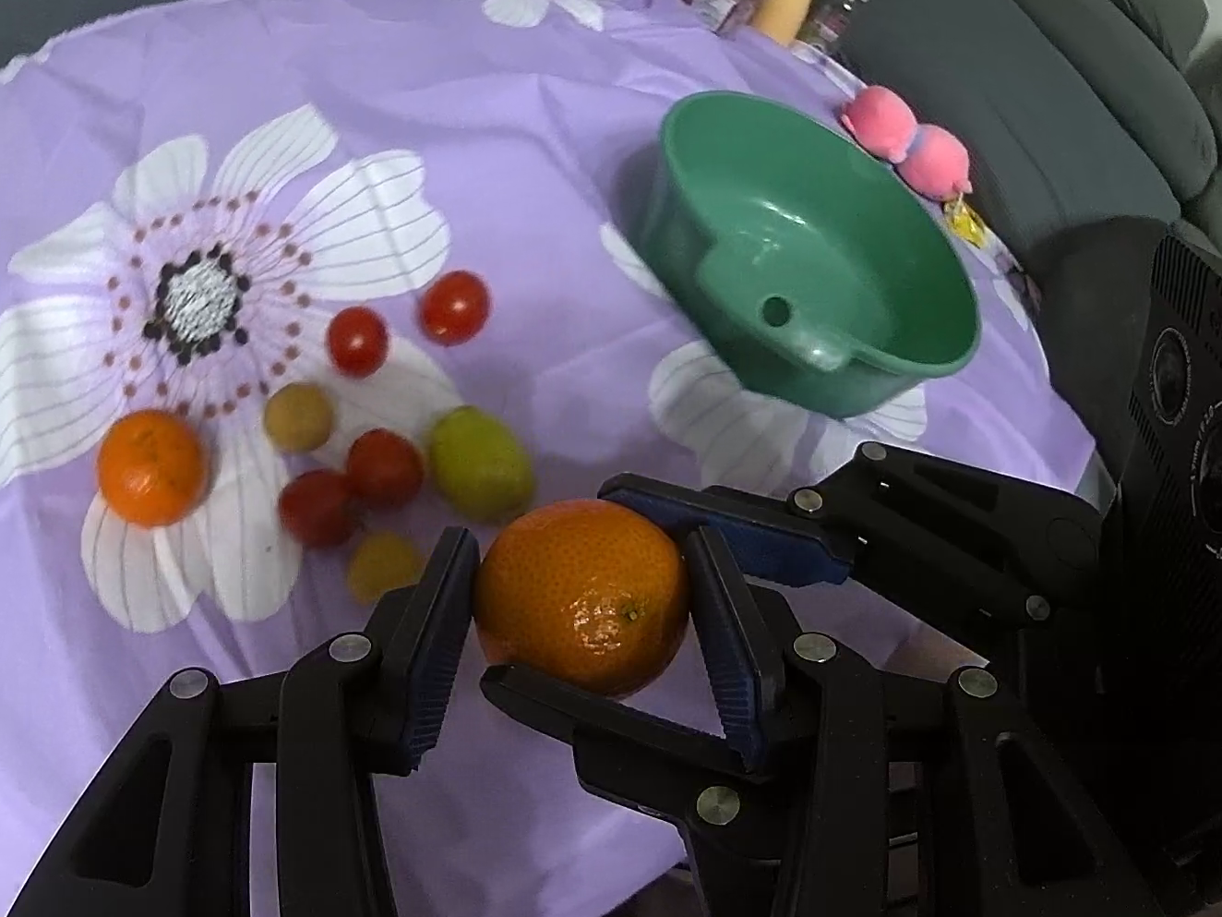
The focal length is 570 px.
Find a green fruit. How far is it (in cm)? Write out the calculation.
Pixel: (482, 461)
Edges: (442, 497), (516, 436)
Size in the image = √((516 − 442)² + (497 − 436)²) = 96 px
Actual size ≈ 3.3 cm
Distance = focal length × actual size ÷ size in the image = 570 × 3.3 ÷ 96 = 19.6 cm
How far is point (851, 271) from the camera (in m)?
0.35
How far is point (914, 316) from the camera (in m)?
0.31
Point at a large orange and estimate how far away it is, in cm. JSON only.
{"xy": [580, 609], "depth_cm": 9.6}
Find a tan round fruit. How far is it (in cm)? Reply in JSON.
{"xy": [297, 416], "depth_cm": 18.4}
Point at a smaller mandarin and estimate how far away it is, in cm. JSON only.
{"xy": [152, 466], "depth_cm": 14.2}
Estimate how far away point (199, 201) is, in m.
0.20
